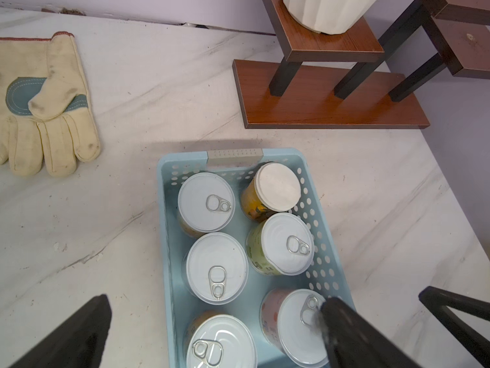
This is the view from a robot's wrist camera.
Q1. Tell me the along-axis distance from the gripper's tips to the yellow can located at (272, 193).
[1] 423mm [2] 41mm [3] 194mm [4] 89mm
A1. [3] 194mm

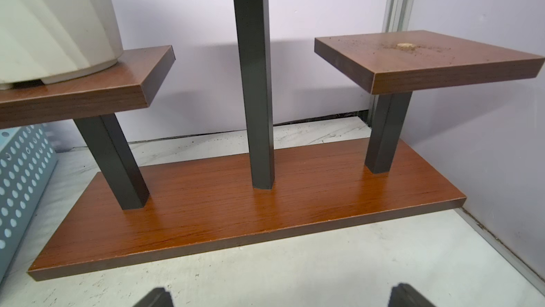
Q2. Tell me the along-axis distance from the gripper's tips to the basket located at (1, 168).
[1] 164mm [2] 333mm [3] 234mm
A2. [1] 164mm

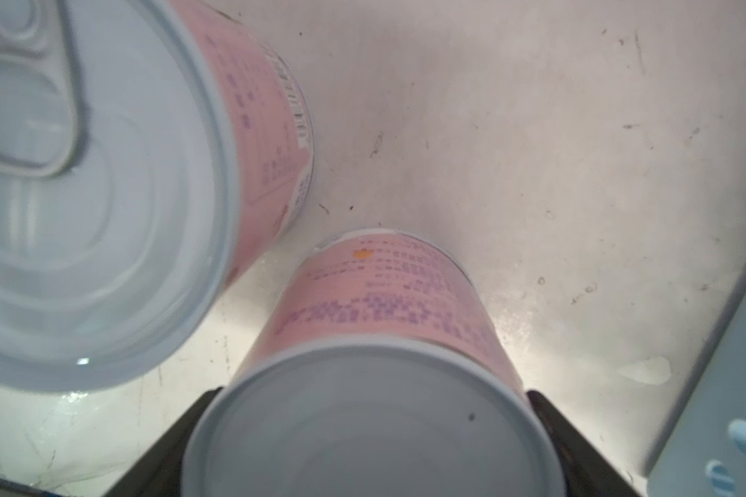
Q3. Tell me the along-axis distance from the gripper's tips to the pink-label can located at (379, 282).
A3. 6mm

